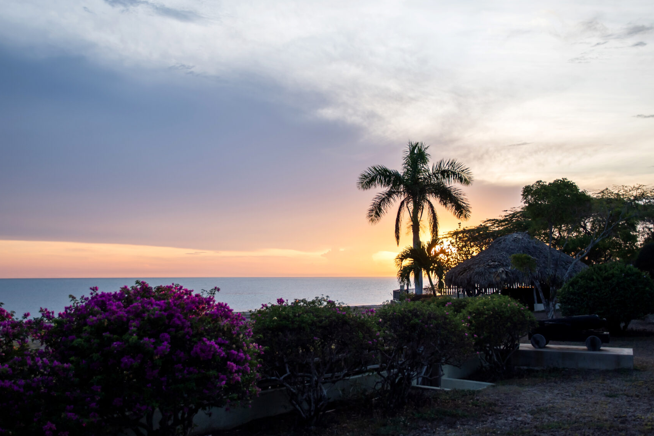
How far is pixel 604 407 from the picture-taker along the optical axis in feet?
24.2

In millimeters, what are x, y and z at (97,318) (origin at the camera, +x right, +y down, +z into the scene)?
(-2121, 928, 4750)

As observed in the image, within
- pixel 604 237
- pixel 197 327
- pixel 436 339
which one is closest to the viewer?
pixel 197 327

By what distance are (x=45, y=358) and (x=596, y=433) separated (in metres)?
6.02

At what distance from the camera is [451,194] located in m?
25.9

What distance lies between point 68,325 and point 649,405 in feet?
25.2

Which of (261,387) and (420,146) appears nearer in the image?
(261,387)

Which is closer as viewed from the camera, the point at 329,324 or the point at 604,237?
the point at 329,324

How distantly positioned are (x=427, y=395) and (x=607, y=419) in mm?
2588

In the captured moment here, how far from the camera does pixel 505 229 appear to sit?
41.2m

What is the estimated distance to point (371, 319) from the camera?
6675mm

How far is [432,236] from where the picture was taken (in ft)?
83.2

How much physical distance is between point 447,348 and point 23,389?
5320 millimetres

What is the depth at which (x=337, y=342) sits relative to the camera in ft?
20.9

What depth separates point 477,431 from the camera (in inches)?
249

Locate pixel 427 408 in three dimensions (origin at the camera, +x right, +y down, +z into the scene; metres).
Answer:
(1.45, 2.75, 7.48)

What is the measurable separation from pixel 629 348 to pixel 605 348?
2508mm

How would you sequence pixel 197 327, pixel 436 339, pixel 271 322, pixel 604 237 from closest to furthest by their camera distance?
pixel 197 327
pixel 271 322
pixel 436 339
pixel 604 237

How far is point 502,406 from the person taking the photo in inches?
298

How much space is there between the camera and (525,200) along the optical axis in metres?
40.8

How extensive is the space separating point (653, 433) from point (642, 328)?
15499 millimetres

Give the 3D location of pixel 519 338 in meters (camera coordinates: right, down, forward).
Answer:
(3.85, 2.42, 10.43)
